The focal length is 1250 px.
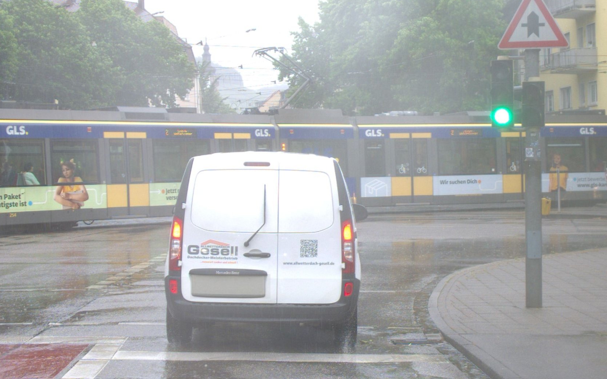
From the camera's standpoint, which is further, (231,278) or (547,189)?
(547,189)

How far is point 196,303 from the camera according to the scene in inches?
421

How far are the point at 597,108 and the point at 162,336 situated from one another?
4.58 meters

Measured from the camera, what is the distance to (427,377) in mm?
9910

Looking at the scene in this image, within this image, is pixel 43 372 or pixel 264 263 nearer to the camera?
pixel 43 372

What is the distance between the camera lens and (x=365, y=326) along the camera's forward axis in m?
10.7

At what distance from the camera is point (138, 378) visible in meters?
9.47

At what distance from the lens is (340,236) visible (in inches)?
423

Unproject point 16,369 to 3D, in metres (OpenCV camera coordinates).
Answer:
(-2.28, 1.42, 9.89)

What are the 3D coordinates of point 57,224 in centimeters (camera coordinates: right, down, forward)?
(-661, 93, 3353)

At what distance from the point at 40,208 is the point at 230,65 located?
23037 mm

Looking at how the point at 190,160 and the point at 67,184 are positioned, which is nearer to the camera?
the point at 190,160

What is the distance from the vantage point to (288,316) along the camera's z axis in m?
10.7

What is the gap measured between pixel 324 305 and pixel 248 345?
74cm

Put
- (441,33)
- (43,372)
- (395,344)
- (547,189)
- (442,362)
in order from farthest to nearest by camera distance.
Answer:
(441,33) → (547,189) → (395,344) → (442,362) → (43,372)

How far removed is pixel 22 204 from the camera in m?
32.4

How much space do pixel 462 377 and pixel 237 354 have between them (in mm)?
1962

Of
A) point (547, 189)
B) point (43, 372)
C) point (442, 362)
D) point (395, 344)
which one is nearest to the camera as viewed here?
point (43, 372)

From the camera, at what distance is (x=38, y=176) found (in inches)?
1288

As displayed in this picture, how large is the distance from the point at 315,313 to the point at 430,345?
1600mm

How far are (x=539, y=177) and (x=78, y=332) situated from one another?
33376 millimetres

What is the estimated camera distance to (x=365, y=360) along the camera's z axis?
35.1 ft

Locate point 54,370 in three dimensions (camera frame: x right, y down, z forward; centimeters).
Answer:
(-197, 142, 987)
